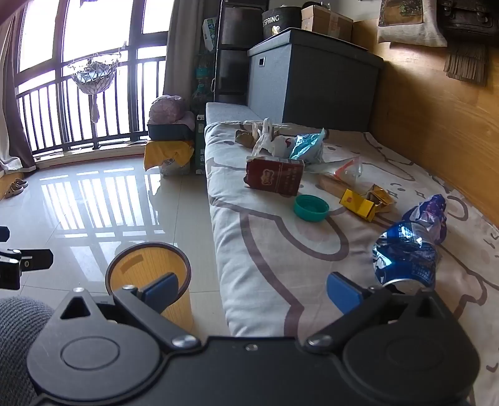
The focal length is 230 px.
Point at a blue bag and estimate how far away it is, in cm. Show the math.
Location: (306, 146)
Opposite edges: (294, 142), (322, 147)
Size in pixels = √((322 - 294)² + (147 - 142)²) = 28 px
Real size ≈ 5.5 cm
Distance = focal length × real size / size in pixels = 230 × 5.5 / 28 = 45.2 cm
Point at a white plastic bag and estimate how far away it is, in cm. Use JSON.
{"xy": [265, 140], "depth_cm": 46.6}
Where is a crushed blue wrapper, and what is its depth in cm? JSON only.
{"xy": [404, 252], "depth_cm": 19.7}
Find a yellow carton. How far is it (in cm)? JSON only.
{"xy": [359, 204], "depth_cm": 32.0}
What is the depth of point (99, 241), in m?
0.979
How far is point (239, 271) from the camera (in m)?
0.229
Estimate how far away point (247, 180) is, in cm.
35.2
